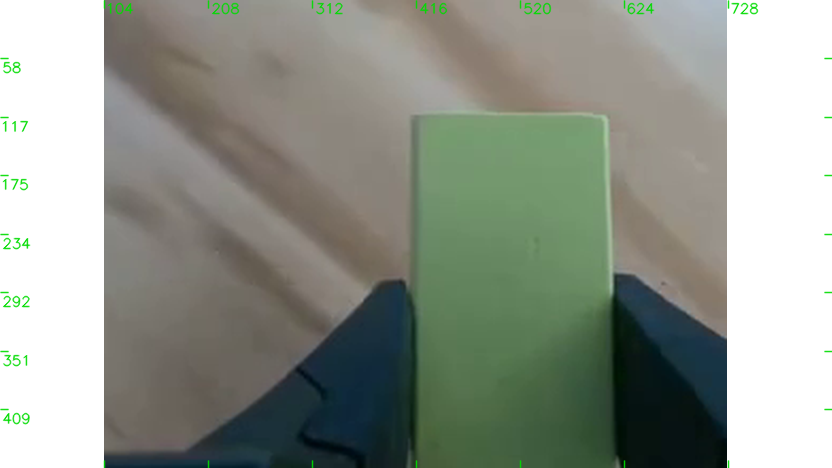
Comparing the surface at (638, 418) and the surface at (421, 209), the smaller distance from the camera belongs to the surface at (638, 418).
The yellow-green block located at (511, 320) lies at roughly 9.6 centimetres from the camera.
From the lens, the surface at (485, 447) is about 9.1 centimetres away.
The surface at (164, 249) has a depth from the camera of 12.6 centimetres.
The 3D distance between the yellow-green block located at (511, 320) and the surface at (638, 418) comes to 2.5 centimetres.
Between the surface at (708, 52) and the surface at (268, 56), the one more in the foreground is the surface at (268, 56).
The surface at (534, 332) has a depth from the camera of 9.5 centimetres.
